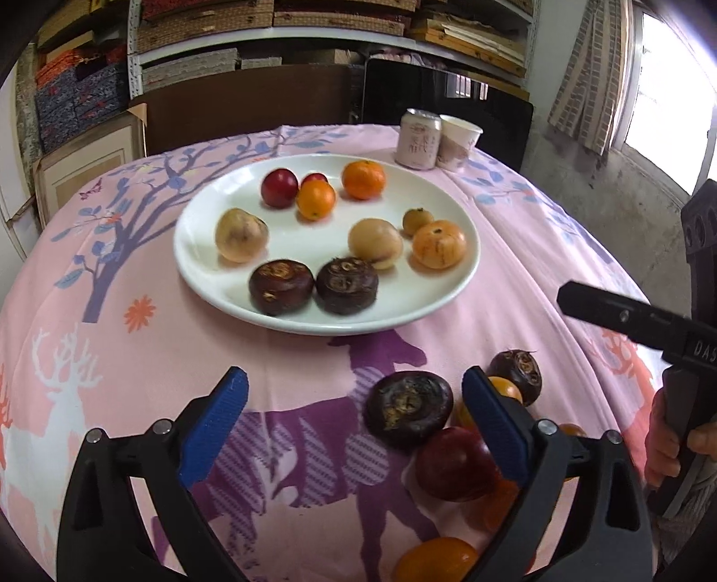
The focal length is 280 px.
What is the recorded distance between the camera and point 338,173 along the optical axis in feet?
1.001

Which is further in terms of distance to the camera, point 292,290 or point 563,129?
point 563,129

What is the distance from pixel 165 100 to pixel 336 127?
31.10 inches

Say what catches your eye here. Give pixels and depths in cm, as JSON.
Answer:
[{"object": "cloth", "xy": [135, 358], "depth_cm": 14.1}, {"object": "plate", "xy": [196, 251], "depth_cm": 18.5}, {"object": "can", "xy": [419, 139], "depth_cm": 35.2}, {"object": "cup", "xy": [458, 142], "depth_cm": 35.9}, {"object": "dark fruit", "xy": [408, 407], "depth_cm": 13.0}]

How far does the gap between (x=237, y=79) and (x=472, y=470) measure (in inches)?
46.38

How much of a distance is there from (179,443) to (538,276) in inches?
12.08

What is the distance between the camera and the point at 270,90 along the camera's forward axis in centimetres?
79.2

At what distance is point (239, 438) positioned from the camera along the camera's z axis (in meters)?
0.124

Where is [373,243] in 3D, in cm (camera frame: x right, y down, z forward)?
(1.3, -3.5, 18.4)

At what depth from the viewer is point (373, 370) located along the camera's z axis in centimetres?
16.1

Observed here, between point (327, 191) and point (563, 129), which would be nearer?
point (327, 191)

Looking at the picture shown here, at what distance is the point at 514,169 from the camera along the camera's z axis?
1.242 m

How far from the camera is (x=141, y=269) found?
194 millimetres

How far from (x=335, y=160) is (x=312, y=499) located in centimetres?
33.0

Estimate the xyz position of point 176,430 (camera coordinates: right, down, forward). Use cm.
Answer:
(-5.5, 4.2, 6.5)

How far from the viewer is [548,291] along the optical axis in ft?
0.739

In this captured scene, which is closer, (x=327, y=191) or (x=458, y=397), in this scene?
(x=458, y=397)

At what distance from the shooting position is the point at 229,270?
19.2 centimetres
